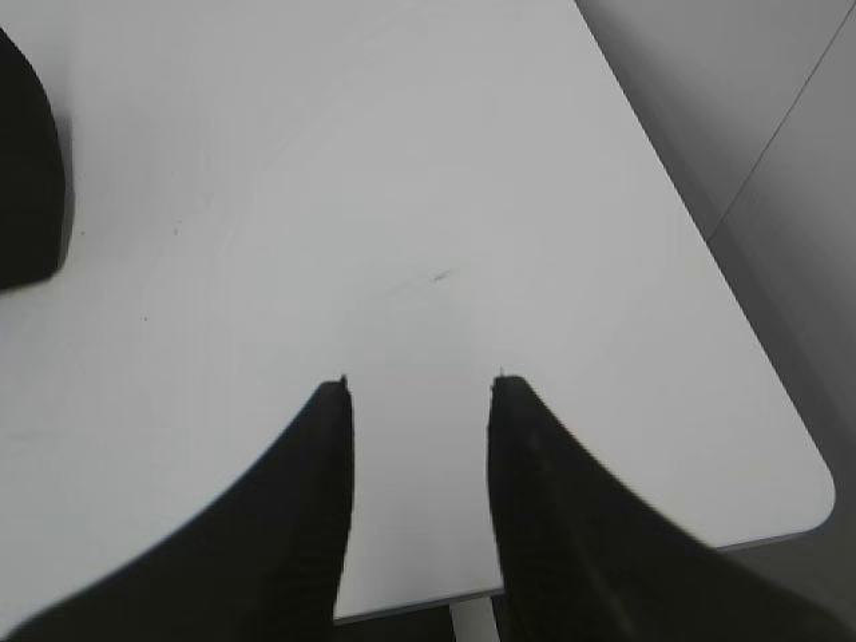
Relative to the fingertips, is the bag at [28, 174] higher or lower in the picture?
Higher
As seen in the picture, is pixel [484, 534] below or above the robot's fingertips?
Below
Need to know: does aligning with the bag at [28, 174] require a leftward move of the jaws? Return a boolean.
True
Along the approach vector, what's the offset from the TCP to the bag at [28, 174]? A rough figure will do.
27 cm
